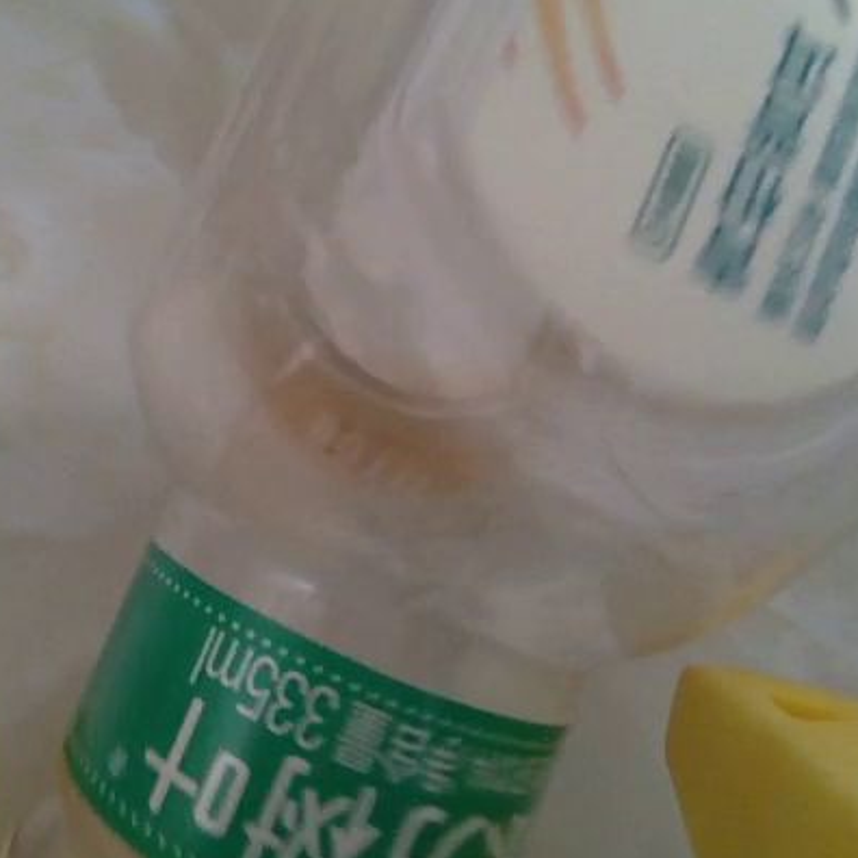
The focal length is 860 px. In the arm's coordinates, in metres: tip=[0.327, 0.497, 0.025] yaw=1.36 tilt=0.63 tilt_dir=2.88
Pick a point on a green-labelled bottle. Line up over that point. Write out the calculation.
Green-labelled bottle: at (343, 724)
Spot straight below the gripper: (329, 708)
Gap right in the image ≈ 0.001 m
Gap up in the image ≈ 0.002 m
Image right, in the arm's axes = (cos(yaw), sin(yaw)) = (cos(1.36), sin(1.36)) = (0.209, 0.978)
Image up, in the arm's axes = (-sin(yaw), cos(yaw)) = (-0.978, 0.209)
Move = gap right × image right + gap up × image up = 0.001 × (0.209, 0.978) + 0.002 × (-0.978, 0.209) = (-0.002, 0.001) m
New position = tip + move = (0.327, 0.497) + (-0.002, 0.001) = (0.325, 0.498) m
Distance to move = √((-0.002)² + 0.001²) = 0.002 m
Lined up to begin with (within 0.02 m)? 0.002 < 0.02, so yes
